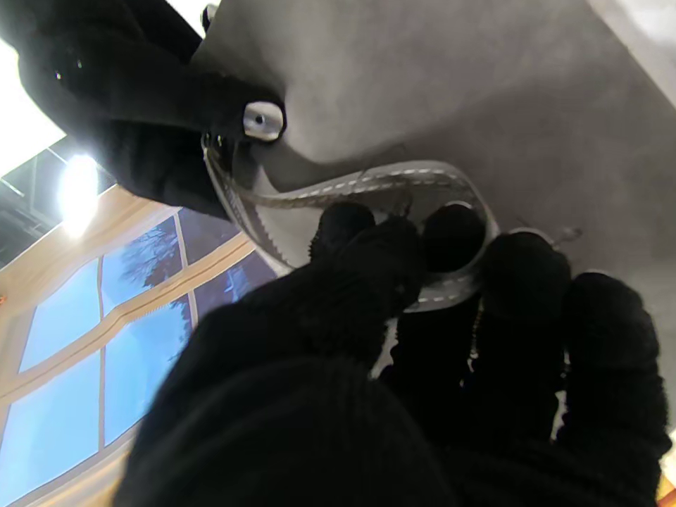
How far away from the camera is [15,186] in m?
3.280

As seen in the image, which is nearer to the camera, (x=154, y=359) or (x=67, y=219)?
(x=154, y=359)

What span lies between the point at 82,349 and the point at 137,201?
427 millimetres

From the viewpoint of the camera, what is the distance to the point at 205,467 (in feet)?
0.173

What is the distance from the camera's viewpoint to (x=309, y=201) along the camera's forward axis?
16.1 cm

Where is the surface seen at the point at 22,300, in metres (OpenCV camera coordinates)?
(-0.755, 0.113, 1.000)

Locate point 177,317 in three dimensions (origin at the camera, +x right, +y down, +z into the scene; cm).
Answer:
(-30.2, 12.2, 76.3)

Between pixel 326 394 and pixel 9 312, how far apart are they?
47.87 inches

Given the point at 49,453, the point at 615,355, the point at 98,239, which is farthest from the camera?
the point at 98,239

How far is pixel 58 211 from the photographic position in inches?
138.56

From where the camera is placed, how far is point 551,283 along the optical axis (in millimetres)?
91

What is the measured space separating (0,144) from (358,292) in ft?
4.270

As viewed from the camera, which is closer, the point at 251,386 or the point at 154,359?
the point at 251,386

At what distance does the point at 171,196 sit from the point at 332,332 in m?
0.144

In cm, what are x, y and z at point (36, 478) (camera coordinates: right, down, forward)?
(-48.5, 36.4, 66.3)

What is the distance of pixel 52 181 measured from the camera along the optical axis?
3.670 metres

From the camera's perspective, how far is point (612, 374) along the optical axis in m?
0.092

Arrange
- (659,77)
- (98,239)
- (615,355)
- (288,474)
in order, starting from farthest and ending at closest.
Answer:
(98,239)
(659,77)
(615,355)
(288,474)

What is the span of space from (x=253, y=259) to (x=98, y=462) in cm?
40.7

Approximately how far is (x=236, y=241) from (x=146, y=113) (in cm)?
71.3

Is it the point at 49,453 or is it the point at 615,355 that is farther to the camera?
the point at 49,453

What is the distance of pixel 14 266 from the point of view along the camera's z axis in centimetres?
111.8

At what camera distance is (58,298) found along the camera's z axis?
94.9cm
